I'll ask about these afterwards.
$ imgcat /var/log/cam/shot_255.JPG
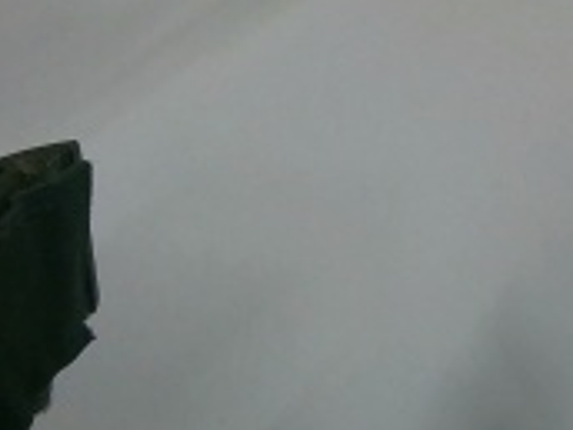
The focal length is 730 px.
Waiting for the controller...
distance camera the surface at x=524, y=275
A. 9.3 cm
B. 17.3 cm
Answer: B
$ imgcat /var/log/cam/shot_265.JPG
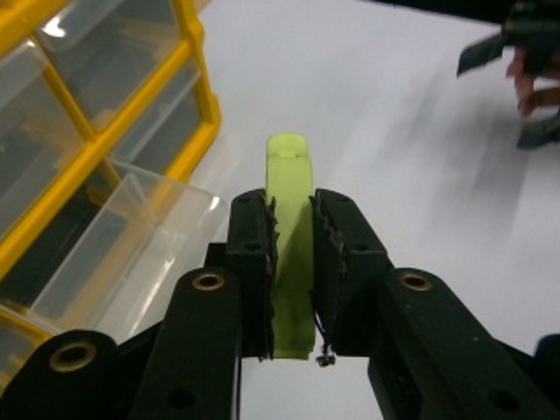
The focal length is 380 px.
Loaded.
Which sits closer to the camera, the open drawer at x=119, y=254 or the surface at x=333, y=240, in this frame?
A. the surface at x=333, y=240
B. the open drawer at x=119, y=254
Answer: A
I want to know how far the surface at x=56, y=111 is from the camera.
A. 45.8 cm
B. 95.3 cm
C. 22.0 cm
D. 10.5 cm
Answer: C
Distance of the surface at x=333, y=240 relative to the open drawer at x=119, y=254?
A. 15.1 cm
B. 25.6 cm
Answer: B
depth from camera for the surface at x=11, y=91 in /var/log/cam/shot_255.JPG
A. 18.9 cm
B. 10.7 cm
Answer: A
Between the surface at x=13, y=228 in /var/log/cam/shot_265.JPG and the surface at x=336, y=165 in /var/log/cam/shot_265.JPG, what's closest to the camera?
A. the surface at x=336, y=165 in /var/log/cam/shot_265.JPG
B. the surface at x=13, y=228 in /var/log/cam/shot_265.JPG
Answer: B
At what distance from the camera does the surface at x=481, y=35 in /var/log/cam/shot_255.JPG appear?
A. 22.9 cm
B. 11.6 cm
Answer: A
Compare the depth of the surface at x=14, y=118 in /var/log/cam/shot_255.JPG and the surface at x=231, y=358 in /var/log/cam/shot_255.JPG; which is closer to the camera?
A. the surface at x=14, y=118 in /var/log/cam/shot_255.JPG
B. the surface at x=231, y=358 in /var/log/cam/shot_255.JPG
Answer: B
